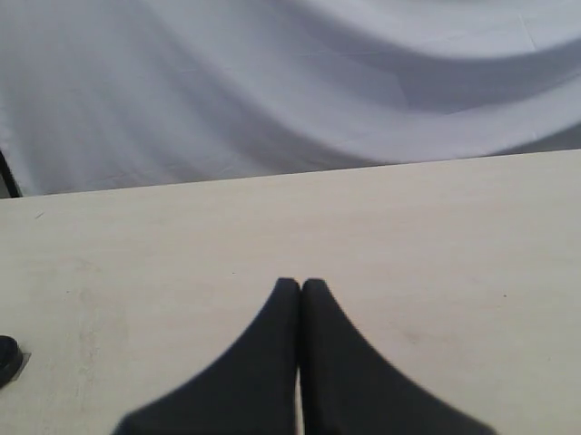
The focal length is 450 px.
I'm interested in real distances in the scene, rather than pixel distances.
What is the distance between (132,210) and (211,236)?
147 mm

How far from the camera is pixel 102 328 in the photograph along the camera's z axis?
0.423 m

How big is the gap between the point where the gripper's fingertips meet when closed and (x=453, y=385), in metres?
0.267

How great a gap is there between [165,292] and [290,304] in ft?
1.286

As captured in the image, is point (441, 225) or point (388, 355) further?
point (441, 225)

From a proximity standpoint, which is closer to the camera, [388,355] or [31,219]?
[388,355]

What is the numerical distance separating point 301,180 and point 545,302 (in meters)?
0.357

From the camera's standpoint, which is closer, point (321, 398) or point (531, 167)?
point (321, 398)

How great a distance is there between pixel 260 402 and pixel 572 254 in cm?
49.5

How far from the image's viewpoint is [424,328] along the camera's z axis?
388mm

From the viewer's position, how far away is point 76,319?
0.436 meters

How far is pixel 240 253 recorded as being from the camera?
1.680ft

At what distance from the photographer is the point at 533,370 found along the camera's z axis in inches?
13.43

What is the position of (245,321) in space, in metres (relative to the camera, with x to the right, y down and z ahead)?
(-0.041, 0.113, 0.415)

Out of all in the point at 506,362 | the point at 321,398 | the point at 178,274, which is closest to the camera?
the point at 321,398

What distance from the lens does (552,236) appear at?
49.0 cm

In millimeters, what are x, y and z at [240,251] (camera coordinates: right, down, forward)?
(-57, 60, 516)

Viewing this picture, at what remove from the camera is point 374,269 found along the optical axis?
46.6cm

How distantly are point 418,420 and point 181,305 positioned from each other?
41.1 centimetres

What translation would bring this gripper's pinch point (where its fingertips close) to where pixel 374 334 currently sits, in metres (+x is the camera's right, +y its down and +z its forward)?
(0.072, 0.083, 0.266)

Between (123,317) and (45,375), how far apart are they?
3.09 inches

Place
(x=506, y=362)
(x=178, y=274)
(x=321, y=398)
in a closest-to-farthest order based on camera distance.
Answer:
1. (x=321, y=398)
2. (x=506, y=362)
3. (x=178, y=274)

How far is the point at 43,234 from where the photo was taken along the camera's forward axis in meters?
0.585

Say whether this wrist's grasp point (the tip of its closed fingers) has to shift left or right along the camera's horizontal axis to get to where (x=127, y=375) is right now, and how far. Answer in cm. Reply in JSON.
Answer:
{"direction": "left", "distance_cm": 13.4}

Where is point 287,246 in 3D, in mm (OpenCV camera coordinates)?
(-2, 54, 516)

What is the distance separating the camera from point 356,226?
542 millimetres

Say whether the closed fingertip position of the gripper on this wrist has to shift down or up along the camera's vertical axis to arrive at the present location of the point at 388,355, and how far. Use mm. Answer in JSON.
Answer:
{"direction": "down", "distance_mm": 93}
